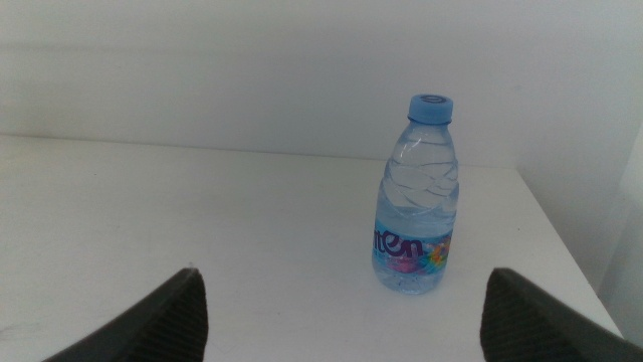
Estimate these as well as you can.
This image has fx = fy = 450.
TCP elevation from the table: 17 cm
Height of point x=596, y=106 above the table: 10 cm
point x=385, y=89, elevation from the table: 10 cm
